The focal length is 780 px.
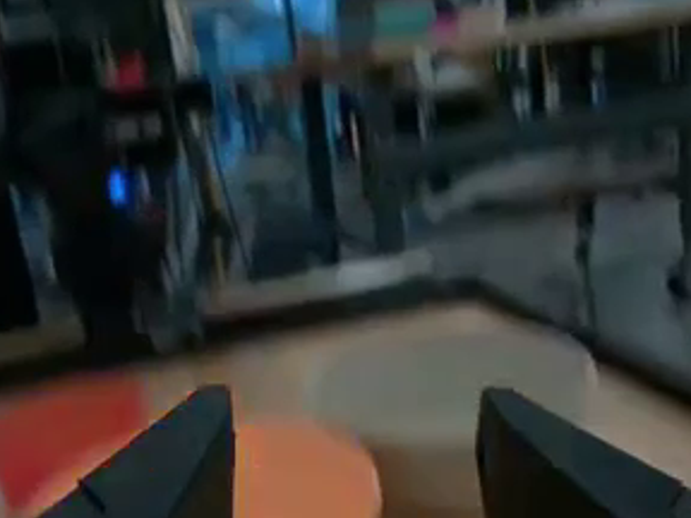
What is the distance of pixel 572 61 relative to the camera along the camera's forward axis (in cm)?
310.7

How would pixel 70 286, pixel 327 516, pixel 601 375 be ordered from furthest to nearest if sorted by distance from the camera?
pixel 70 286 > pixel 601 375 > pixel 327 516

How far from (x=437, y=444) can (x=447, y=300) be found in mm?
437

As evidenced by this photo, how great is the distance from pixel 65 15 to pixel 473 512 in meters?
0.43

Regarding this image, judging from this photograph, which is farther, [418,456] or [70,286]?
[70,286]

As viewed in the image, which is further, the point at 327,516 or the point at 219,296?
the point at 219,296

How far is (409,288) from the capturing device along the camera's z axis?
33.17 inches

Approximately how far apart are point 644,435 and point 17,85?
1.585 feet

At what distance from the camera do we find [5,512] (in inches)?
19.12

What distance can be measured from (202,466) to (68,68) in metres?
0.53

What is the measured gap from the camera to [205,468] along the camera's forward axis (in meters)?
0.08

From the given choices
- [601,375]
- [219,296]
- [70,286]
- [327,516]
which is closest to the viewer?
[327,516]

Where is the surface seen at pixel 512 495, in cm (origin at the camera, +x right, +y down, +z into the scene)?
(1.9, 2.7, 9.1)

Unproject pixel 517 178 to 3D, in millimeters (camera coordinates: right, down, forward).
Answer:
(692, -327, 3299)

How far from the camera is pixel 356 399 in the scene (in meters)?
0.54

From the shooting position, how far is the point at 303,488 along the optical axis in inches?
16.02

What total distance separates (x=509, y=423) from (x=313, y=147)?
3105mm

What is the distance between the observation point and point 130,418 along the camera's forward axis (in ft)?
1.96

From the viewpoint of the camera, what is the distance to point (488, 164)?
2730mm

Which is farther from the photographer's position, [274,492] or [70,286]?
[70,286]

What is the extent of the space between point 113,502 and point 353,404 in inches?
18.58

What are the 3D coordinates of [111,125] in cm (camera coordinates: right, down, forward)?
(-16.8, -9.5, 54.5)

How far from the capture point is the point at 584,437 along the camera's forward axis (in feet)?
0.29
